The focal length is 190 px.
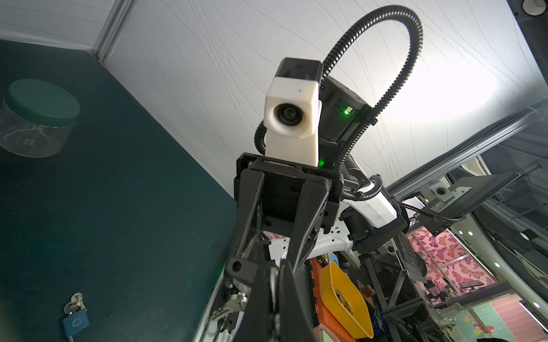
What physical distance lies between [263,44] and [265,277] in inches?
25.34

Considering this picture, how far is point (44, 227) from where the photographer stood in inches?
12.37

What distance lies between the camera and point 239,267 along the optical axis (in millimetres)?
123

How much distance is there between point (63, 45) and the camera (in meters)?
0.55

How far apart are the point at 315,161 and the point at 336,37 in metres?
0.54

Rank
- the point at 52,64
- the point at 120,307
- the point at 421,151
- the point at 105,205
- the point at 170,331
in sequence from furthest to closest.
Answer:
the point at 421,151, the point at 52,64, the point at 105,205, the point at 170,331, the point at 120,307

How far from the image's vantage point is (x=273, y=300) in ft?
0.24

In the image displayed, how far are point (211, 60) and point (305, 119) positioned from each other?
0.62 metres

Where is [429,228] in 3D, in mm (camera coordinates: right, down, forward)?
(447, 169, 539)

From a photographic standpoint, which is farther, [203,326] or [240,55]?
[240,55]

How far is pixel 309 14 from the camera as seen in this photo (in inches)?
21.63

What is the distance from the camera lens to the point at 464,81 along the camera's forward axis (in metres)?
0.55

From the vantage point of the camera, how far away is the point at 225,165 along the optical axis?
0.76 meters

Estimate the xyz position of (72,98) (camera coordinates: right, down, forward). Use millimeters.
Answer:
(-367, -113, 355)

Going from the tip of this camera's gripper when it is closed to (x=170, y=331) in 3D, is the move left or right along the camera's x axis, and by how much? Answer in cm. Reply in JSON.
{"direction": "left", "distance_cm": 18.6}

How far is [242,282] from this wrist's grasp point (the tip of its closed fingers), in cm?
3.3

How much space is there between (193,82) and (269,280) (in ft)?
2.33

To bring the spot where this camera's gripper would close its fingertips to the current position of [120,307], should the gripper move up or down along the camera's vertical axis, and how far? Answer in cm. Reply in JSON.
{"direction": "down", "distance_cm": 17.9}

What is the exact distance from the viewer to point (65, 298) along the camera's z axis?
289 mm

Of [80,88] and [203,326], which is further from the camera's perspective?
[80,88]

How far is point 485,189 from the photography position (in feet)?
1.65

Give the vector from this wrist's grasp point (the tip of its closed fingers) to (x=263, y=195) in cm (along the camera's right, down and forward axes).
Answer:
(-0.6, -2.4, 8.5)

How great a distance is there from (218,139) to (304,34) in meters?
0.43

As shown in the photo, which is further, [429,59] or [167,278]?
[429,59]

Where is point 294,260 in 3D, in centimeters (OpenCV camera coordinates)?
(1.6, 6.0, 12.8)

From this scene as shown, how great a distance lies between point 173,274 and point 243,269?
39.7 cm

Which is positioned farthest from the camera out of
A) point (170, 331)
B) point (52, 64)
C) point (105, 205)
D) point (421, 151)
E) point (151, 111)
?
point (151, 111)
